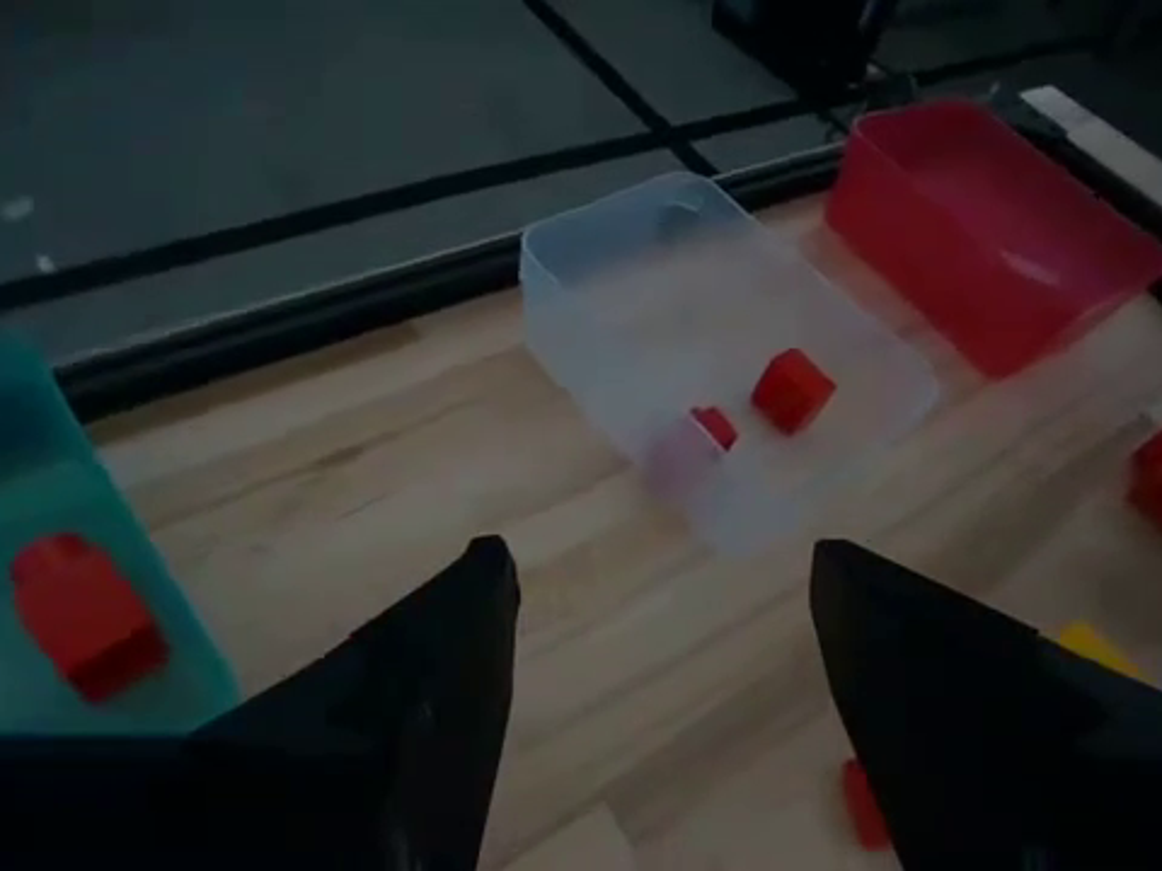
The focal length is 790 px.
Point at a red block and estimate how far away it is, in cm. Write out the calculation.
Pixel: (83, 613)
Endpoints: (34, 543), (134, 683)
Size in the image = sqrt((134 - 34)^2 + (683 - 543)^2) = 172 px
Actual size: about 6.1 cm
Depth = focal length * actual size / size in the image = 790 * 6.1 / 172 = 28.0 cm
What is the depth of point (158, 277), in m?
1.477
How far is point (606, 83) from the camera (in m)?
2.188
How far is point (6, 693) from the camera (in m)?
0.277
